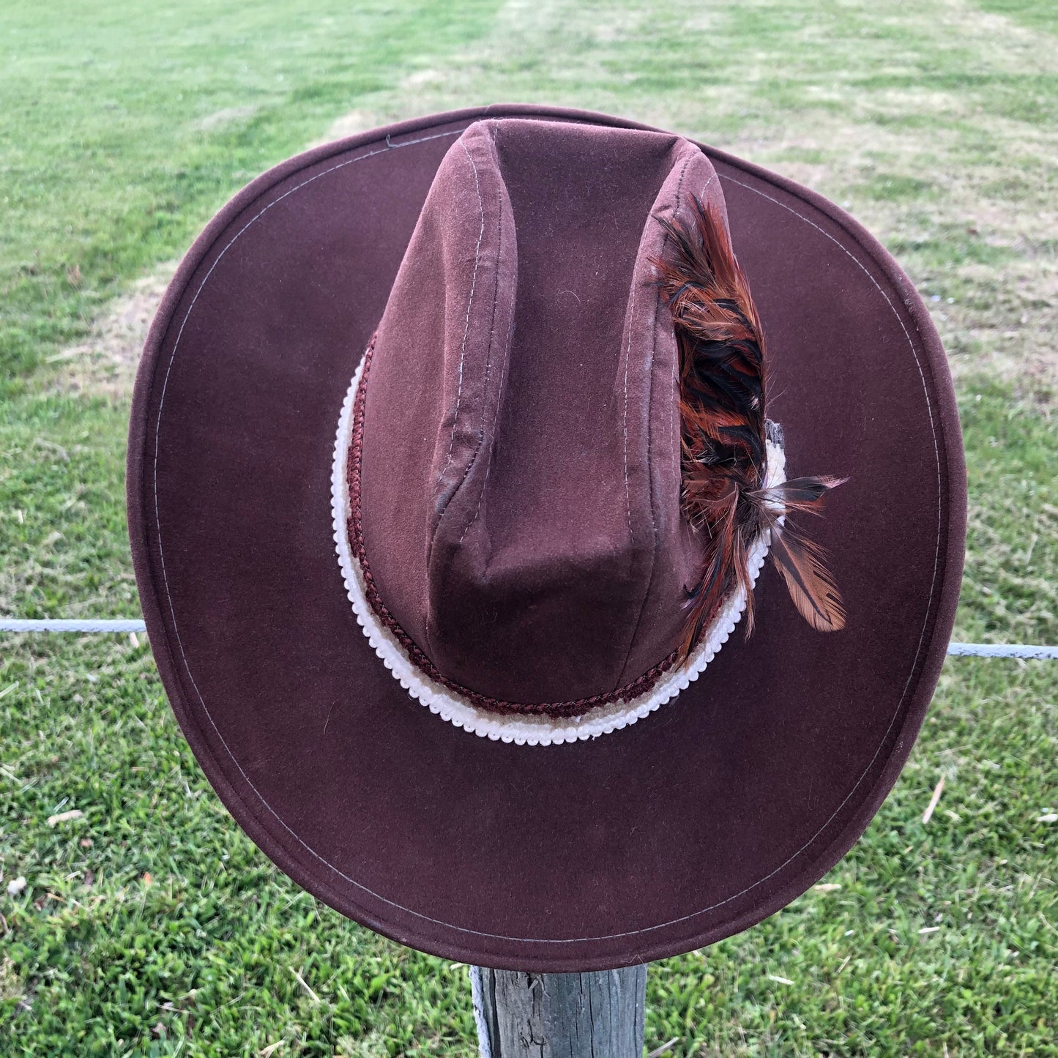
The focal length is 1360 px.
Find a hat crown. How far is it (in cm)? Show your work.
Pixel: (532, 415)
Endpoints: (520, 703), (553, 123)
Size in pixels = √((553 − 520)² + (703 − 123)²) = 581 px
Real size ≈ 21.5 cm
Depth = focal length × real size / size in pixels = 1360 × 21.5 / 581 = 50.3 cm
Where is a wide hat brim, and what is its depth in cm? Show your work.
Pixel: (446, 785)
Endpoints: (135, 436), (909, 741)
Size in pixels = √((909 − 135)² + (741 − 436)²) = 832 px
Real size ≈ 34.5 cm
Depth = focal length × real size / size in pixels = 1360 × 34.5 / 832 = 56.4 cm
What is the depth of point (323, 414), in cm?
59.8
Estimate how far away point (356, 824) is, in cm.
55.0
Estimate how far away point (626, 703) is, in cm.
55.3
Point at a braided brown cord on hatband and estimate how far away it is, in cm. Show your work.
Pixel: (406, 638)
Endpoints: (346, 470), (568, 714)
Size in pixels = √((568 − 346)² + (714 − 470)²) = 330 px
Real size ≈ 13.4 cm
Depth = focal length × real size / size in pixels = 1360 × 13.4 / 330 = 55.2 cm
